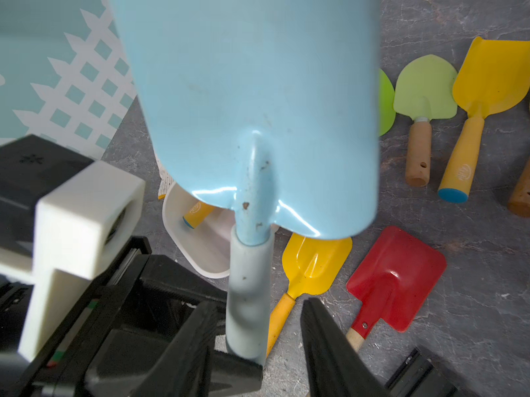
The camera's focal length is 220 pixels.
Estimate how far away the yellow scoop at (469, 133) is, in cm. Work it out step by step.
Physical size ≈ 20.3 cm
Endpoints: (441, 197), (511, 41)
Size in pixels = √((511 − 441)² + (197 − 41)²) = 171 px
Distance from the camera = focal length × physical size / size in pixels = 220 × 20.3 / 171 = 26.1 cm
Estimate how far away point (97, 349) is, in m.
0.105
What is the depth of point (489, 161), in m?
0.258
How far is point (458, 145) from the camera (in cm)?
25.6
